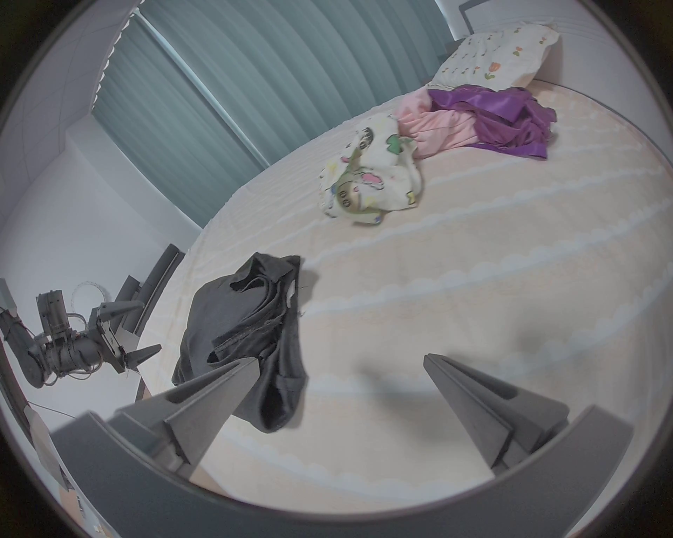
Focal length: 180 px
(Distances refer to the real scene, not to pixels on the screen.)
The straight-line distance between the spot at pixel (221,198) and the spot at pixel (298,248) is 210.2 cm.
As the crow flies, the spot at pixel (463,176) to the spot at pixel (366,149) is 13.8 cm.
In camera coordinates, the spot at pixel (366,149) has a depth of 22.6 cm.
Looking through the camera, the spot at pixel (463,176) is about 19.6 cm away.
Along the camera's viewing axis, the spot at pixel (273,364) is 16.4 cm out.
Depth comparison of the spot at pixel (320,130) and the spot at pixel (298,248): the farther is the spot at pixel (320,130).
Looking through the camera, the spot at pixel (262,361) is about 17.1 cm away.
